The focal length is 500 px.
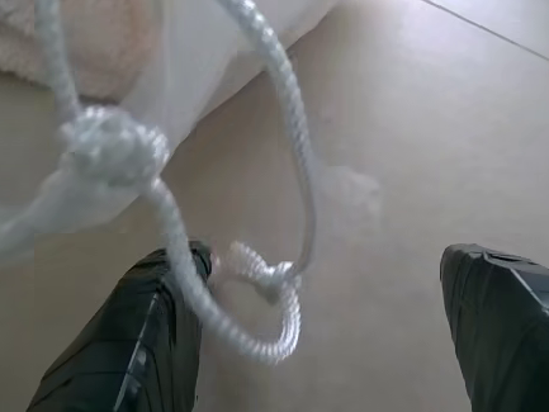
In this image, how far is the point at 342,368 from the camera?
0.334ft

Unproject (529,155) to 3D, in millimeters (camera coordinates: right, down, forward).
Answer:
(87, -17, 169)

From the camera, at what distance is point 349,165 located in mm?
147

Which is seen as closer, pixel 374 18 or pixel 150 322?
pixel 150 322

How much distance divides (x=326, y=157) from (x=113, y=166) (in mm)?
91

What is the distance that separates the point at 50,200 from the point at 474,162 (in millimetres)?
131

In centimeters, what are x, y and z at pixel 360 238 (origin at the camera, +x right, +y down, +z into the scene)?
(2.2, 0.9, 12.9)

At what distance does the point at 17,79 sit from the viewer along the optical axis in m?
0.144

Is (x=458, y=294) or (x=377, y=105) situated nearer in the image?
(x=458, y=294)

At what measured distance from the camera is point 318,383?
0.325ft

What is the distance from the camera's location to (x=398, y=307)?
0.115 meters

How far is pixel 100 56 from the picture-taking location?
13.0 centimetres

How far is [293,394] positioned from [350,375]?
13mm

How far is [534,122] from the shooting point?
0.184m

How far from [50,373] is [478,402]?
0.209 feet

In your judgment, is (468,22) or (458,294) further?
(468,22)

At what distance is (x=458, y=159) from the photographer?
0.160 meters

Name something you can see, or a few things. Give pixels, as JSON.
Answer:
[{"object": "towel", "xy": [25, 29]}]
